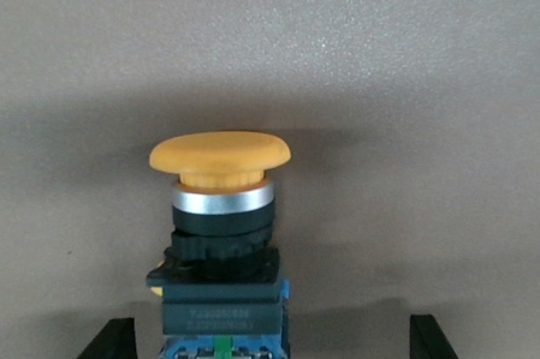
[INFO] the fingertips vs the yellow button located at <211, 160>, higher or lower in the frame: Lower
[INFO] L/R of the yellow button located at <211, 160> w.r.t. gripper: Left
